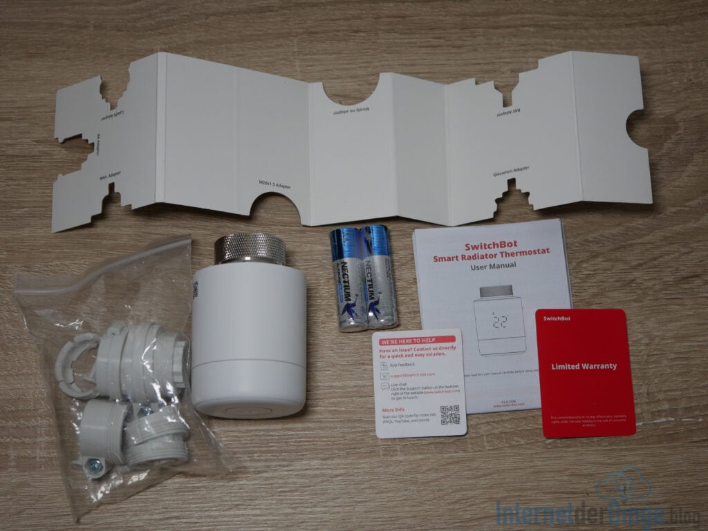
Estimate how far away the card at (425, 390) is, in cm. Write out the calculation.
Opposite edges: (419, 330), (419, 437)
True size ≈ 5.2 cm
Size in the image = 437 - 330 = 107 px
Focal length ≈ 1230 px
Depth = focal length · true size / size in the image = 1230 · 5.2 / 107 = 59.8 cm
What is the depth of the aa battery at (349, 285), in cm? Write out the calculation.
Opposite edges: (343, 227), (353, 331)
True size ≈ 5.2 cm
Size in the image = √((353 - 343)² + (331 - 227)²) = 104 px
Depth = focal length · true size / size in the image = 1230 · 5.2 / 104 = 61.5 cm
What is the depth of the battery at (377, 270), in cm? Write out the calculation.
Opposite edges: (374, 224), (384, 329)
True size ≈ 5.1 cm
Size in the image = √((384 - 374)² + (329 - 224)²) = 105 px
Depth = focal length · true size / size in the image = 1230 · 5.1 / 105 = 59.7 cm
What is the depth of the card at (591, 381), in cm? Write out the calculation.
Opposite edges: (585, 309), (585, 437)
True size ≈ 6.2 cm
Size in the image = 437 - 309 = 128 px
Depth = focal length · true size / size in the image = 1230 · 6.2 / 128 = 59.6 cm
